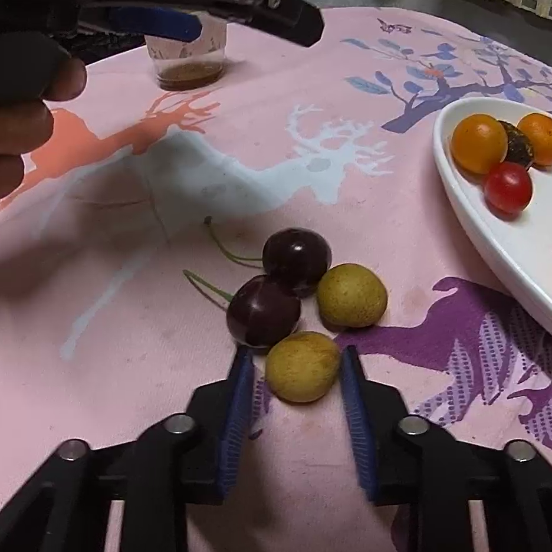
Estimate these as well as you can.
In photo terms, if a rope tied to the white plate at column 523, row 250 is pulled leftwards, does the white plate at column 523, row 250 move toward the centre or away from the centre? Toward the centre.
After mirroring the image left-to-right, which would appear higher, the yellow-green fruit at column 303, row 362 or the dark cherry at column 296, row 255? The dark cherry.
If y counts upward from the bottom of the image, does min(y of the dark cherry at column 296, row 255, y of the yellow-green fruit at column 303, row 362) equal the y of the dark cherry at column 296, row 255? No.
